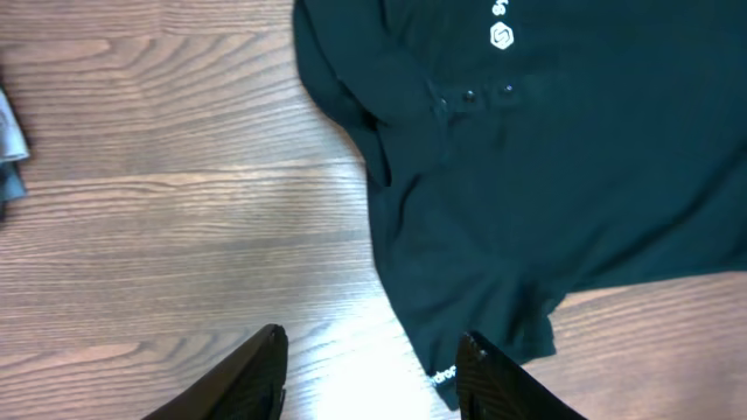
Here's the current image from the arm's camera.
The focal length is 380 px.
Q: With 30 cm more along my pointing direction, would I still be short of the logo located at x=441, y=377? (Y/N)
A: N
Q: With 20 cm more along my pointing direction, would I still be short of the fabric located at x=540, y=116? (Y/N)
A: Y
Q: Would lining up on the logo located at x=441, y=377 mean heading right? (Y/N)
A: Y
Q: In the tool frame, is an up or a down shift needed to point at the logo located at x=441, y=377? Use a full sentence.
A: To aim directly at the logo located at x=441, y=377, the end effector must shift, in its own frame, down.
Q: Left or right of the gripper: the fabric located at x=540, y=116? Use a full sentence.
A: With respect to the fingers, the fabric located at x=540, y=116 is located on the right.
